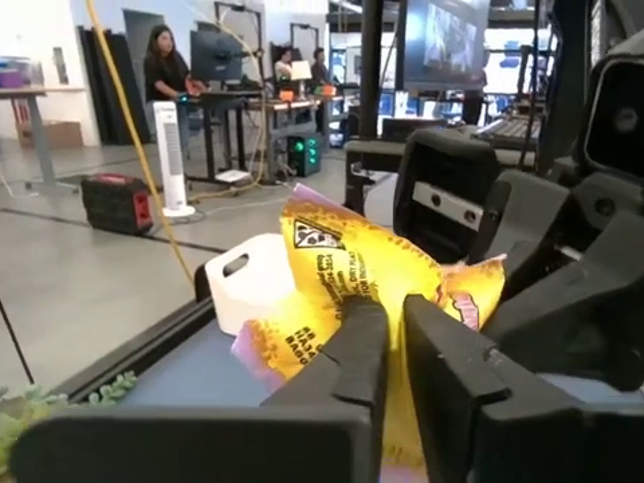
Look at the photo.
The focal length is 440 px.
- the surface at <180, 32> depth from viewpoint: 531 cm
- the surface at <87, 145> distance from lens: 592 cm
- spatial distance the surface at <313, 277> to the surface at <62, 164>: 593 cm
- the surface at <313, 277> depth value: 11 cm
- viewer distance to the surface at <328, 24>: 514 cm
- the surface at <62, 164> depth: 517 cm
